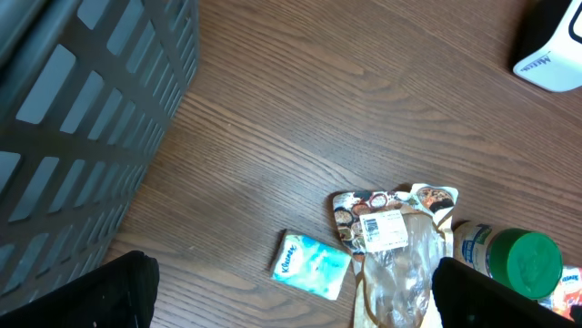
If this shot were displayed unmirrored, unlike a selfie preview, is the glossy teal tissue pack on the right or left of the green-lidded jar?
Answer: left
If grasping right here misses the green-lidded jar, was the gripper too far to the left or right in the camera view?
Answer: left
